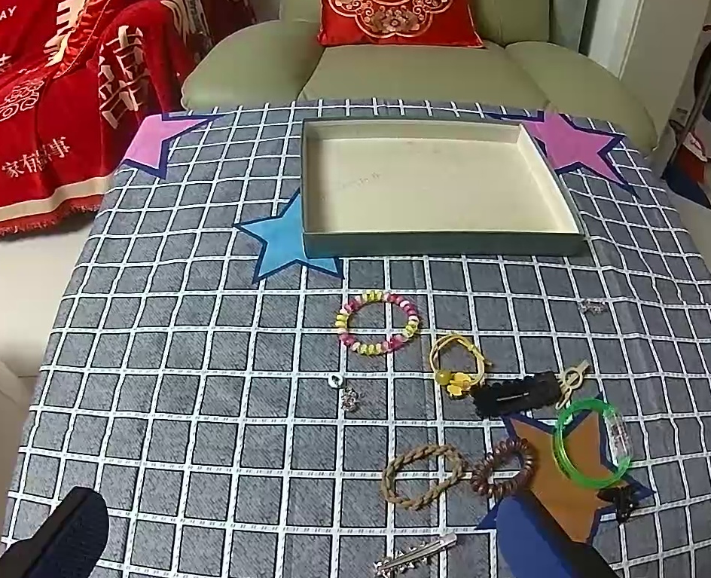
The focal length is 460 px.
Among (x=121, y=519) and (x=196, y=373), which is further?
(x=196, y=373)

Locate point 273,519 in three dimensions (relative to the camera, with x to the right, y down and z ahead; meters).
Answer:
(-0.057, 0.165, 0.301)

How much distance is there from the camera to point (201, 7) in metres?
1.102

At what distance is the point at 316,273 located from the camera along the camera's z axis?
0.443 metres

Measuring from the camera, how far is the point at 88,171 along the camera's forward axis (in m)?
1.082

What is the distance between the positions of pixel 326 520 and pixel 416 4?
1.143 m

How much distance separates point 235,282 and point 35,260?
45.94 inches

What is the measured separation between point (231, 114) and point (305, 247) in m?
0.320

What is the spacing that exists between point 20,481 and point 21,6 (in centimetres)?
169.8

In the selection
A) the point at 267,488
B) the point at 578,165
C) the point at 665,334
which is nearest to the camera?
the point at 267,488

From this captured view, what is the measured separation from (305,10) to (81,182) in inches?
31.45

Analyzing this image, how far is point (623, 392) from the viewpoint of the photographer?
371mm

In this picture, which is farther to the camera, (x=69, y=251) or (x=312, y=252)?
(x=69, y=251)

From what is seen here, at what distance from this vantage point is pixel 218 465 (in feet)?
1.065

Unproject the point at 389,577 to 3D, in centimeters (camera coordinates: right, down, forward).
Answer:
(2.9, 19.7, 27.6)

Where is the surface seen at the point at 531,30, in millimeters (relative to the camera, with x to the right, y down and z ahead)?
(528, -768, 1145)

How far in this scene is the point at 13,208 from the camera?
1122 millimetres

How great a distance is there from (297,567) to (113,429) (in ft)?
0.629

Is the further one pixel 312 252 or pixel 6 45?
pixel 6 45

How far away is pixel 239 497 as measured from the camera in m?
0.310

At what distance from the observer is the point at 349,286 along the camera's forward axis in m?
0.433

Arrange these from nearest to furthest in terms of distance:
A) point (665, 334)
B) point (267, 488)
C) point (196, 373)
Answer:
point (267, 488), point (196, 373), point (665, 334)

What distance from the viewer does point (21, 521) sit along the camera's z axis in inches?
10.88
